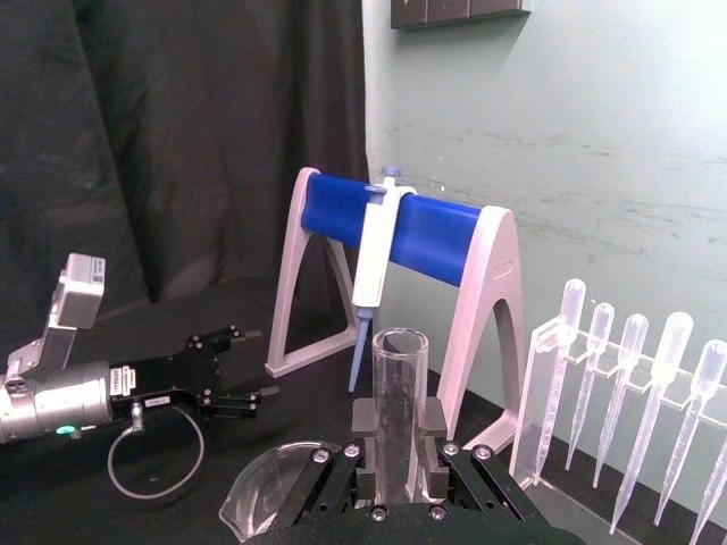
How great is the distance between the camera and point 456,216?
394 millimetres

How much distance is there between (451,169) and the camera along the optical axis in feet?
2.834

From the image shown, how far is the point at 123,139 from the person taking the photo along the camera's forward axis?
725mm

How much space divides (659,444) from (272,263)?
773 millimetres

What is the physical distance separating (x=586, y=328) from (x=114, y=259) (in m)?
0.811

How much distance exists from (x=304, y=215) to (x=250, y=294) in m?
0.348

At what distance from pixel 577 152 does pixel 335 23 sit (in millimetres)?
496

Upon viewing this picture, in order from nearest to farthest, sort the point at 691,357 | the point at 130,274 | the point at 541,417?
1. the point at 541,417
2. the point at 691,357
3. the point at 130,274

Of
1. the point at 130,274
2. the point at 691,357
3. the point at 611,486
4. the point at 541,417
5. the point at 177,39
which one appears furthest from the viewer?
the point at 130,274

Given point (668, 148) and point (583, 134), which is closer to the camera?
point (668, 148)

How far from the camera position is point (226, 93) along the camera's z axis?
79.9cm

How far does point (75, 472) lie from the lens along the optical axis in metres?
0.465

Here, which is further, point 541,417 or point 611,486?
point 611,486

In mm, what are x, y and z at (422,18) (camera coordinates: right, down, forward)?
(103, -445, 775)

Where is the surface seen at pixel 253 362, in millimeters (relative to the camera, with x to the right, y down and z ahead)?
(-159, 130, 651)

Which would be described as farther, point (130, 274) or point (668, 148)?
point (130, 274)

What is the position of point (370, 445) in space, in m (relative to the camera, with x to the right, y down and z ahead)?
(0.003, 0.056, 0.144)

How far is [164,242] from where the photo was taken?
81.6 centimetres

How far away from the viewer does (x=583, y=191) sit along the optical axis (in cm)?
69.1

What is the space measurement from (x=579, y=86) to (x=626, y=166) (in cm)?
13.5

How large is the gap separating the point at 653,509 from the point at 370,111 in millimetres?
836

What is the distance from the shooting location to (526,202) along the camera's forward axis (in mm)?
768

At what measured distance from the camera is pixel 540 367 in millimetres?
365
